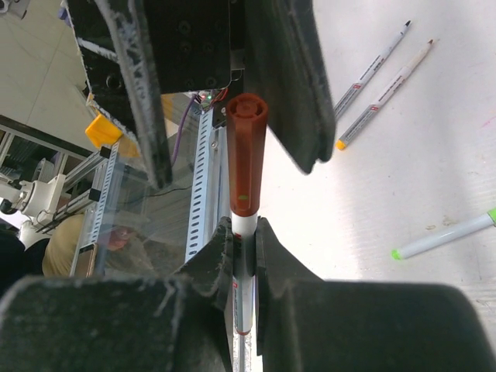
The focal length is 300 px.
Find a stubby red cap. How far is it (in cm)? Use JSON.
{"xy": [246, 111], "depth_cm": 8.5}
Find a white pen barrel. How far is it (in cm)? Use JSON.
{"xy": [466, 228], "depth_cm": 21.7}
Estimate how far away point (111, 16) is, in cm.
7.2
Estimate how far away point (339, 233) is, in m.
0.286
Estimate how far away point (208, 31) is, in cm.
13.0
